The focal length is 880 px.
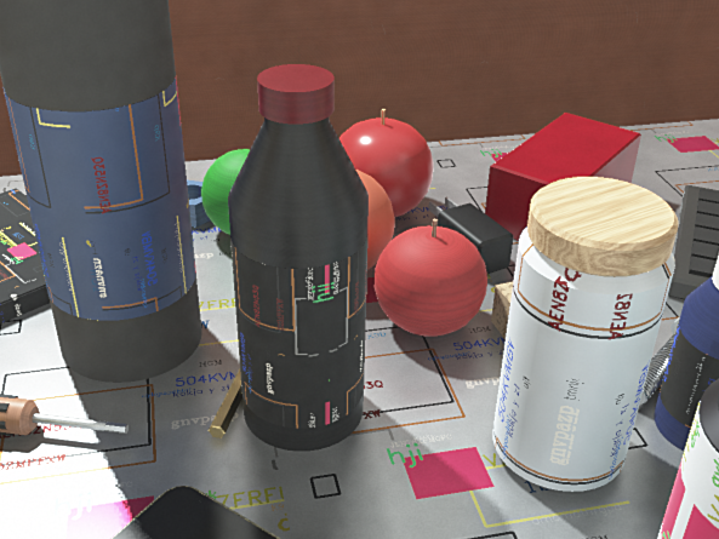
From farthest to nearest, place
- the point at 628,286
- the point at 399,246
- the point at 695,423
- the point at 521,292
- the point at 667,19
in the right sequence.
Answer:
the point at 667,19 > the point at 399,246 > the point at 521,292 > the point at 628,286 > the point at 695,423

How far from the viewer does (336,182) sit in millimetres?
352

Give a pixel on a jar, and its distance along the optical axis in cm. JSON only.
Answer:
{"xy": [582, 330], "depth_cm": 34.1}

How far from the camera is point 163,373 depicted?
46.0 centimetres

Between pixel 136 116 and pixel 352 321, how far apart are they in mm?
130

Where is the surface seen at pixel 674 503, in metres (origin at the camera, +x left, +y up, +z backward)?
(-0.096, -0.071, -0.267)

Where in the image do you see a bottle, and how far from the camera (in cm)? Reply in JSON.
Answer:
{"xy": [300, 268], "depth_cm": 35.7}

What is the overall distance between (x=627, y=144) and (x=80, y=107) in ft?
1.22

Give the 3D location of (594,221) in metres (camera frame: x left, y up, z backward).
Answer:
(-0.090, 0.019, -0.336)

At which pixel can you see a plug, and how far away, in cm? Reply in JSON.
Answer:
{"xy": [478, 231], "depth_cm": 53.6}

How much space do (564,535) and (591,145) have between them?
29.7 centimetres

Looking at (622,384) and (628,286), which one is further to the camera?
(622,384)

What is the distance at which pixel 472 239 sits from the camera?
531mm

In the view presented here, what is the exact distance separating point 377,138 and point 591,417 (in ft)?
0.85

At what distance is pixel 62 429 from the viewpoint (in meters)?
0.42

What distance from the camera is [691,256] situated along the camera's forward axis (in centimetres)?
53.3

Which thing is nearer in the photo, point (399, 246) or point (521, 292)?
point (521, 292)

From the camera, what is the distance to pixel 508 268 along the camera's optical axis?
549mm

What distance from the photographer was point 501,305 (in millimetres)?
485

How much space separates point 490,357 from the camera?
0.47m
